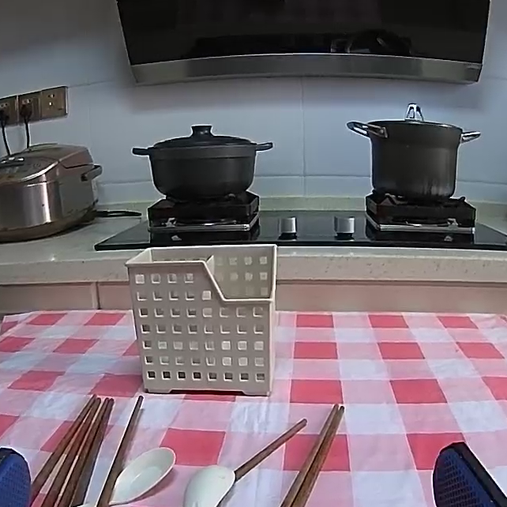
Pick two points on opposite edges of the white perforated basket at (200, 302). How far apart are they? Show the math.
Physical span ≈ 14.5 cm
Edge pixels: (134, 319), (273, 319)
Span in pixels = 273 - 134 = 139 px
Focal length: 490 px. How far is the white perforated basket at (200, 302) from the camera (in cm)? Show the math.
Distance = focal length · physical span / span in pixels = 490 · 14.5 / 139 = 51.1 cm
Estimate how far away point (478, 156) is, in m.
1.191
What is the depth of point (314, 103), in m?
1.211
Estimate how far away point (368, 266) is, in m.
0.733
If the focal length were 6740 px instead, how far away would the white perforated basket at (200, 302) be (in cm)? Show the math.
Distance = focal length · physical span / span in pixels = 6740 · 14.5 / 139 = 703.1 cm
